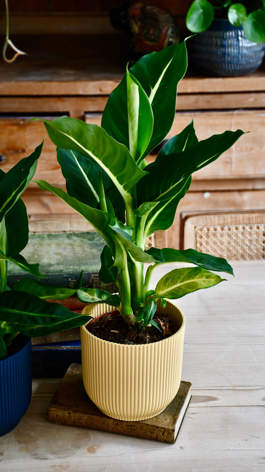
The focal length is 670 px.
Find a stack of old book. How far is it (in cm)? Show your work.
Location: (61, 273)
Endpoints: (53, 375), (67, 232)
Size in the image = √((67 - 53)² + (375 - 232)²) = 144 px
Actual size ≈ 23.3 cm
Depth = focal length × actual size / size in the image = 670 × 23.3 / 144 = 108.4 cm
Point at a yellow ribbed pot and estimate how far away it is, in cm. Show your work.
Location: (132, 370)
Endpoints: (86, 390), (182, 347)
Size in the image = √((182 - 86)² + (390 - 347)²) = 105 px
Actual size ≈ 14.2 cm
Depth = focal length × actual size / size in the image = 670 × 14.2 / 105 = 90.6 cm
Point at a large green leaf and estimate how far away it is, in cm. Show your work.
Location: (157, 91)
Endpoints: (119, 141), (183, 41)
Size in the image = √((183 - 119)² + (141 - 41)²) = 119 px
Actual size ≈ 15.2 cm
Depth = focal length × actual size / size in the image = 670 × 15.2 / 119 = 85.6 cm
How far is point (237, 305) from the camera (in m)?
1.283
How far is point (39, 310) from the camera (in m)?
0.870
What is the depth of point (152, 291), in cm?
94.5
